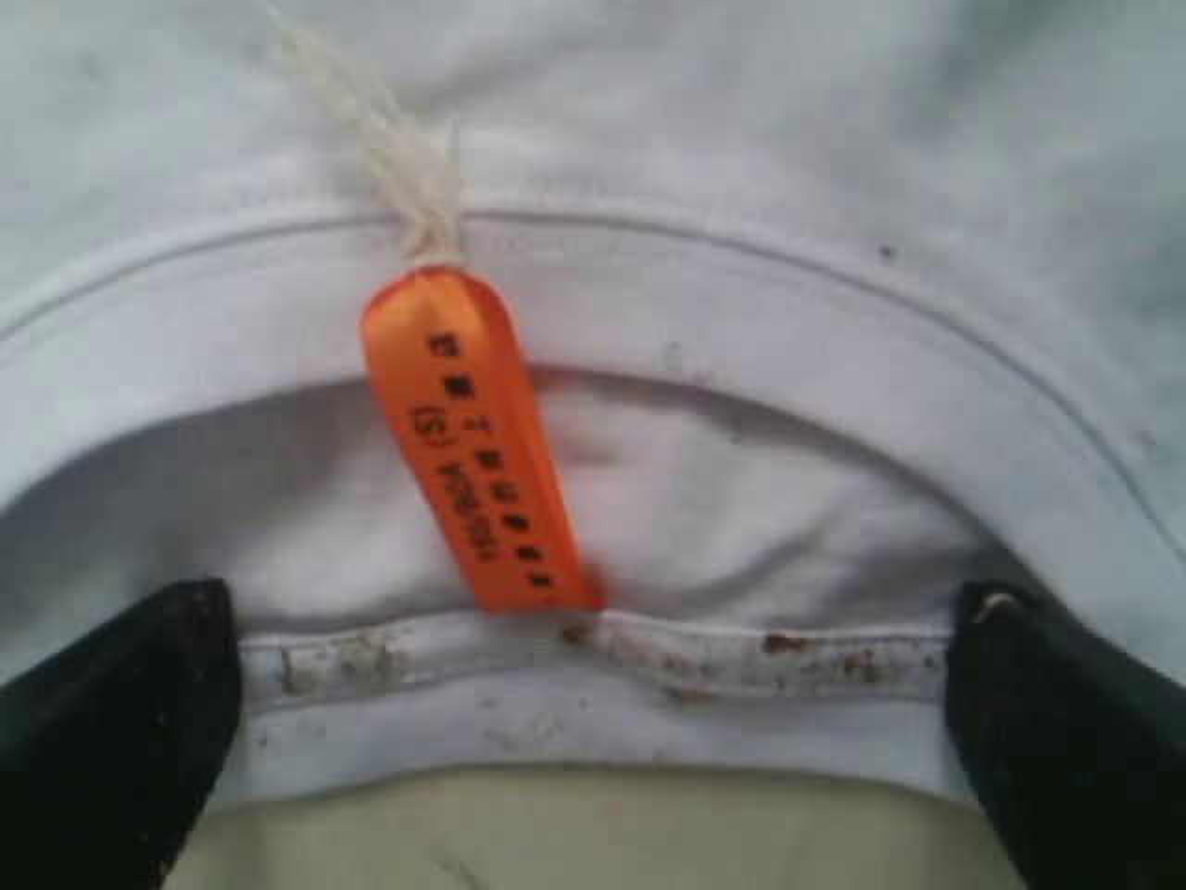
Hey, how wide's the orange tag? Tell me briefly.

About 0.6 inches across.

